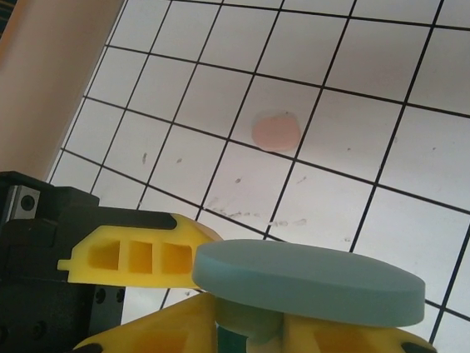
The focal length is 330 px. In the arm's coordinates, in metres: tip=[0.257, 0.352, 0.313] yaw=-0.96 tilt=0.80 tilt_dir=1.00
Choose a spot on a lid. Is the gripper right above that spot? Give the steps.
Lid: at (309, 280)
Spot straight below the gripper: (249, 309)
Error right in the picture ≈ 0.021 m
Error up in the picture ≈ 0.009 m
Picture right, in the arm's axes = (cos(yaw), sin(yaw)) = (cos(-0.96), sin(-0.96)) = (0.574, -0.819)
Picture up, in the arm's axes = (-sin(yaw), cos(yaw)) = (0.819, 0.574)
Move = error right × picture right + error up × picture up = 0.021 × (0.574, -0.819) + 0.009 × (0.819, 0.574) = (0.019, -0.012) m
Target = tip + move = (0.257, 0.352) + (0.019, -0.012) = (0.276, 0.340) m
Distance to move = √(0.019² + (-0.012)²) = 0.022 m
Lined up (within 0.02 m)? 0.022 ≥ 0.02, so no
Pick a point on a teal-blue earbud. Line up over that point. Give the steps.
Teal-blue earbud: at (255, 326)
Spot straight below the gripper: (249, 309)
Error right in the picture ≈ 0.004 m
Error up in the picture ≈ -0.003 m
Picture right, in the arm's axes = (cos(yaw), sin(yaw)) = (cos(-0.96), sin(-0.96)) = (0.574, -0.819)
Picture up, in the arm's axes = (-sin(yaw), cos(yaw)) = (0.819, 0.574)
Move = error right × picture right + error up × picture up = 0.004 × (0.574, -0.819) + (-0.003) × (0.819, 0.574) = (0.000, -0.005) m
Target = tip + move = (0.257, 0.352) + (0.000, -0.005) = (0.257, 0.347) m
Distance to move = √(0.000² + (-0.005)²) = 0.005 m
Lined up before the move (within 0.02 m)? 0.005 < 0.02, so yes
